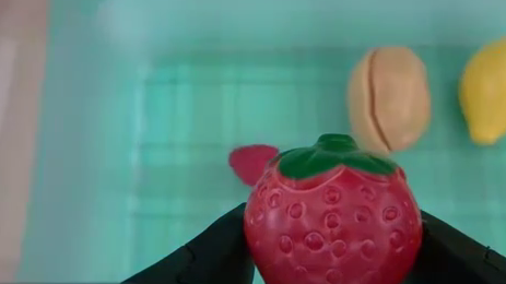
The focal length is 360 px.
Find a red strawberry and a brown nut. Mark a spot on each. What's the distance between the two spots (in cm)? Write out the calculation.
Red strawberry: at (332, 221), depth ~ 6.8 cm
Brown nut: at (389, 101), depth ~ 16.3 cm
Offset in the image plane ~ 5.3 cm
Depth offset = 16.3 - 6.8 = 9.5 cm
Straight-line distance = sqrt(offset in the image plane**2 + depth offset**2) = sqrt(5.3**2 + 9.5**2) = 10.9 cm
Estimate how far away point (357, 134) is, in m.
0.175
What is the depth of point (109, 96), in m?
0.194
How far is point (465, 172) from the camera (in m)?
0.193
